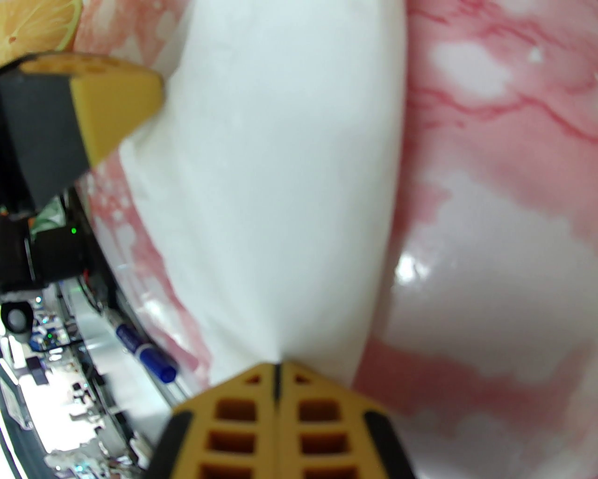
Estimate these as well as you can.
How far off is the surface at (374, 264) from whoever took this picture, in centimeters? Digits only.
7
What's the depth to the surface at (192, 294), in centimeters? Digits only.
12
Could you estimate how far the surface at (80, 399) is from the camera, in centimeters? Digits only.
285
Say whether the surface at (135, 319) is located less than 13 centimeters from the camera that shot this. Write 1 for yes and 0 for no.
0
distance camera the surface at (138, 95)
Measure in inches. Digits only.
4
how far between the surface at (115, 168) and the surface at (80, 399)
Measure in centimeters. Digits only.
430
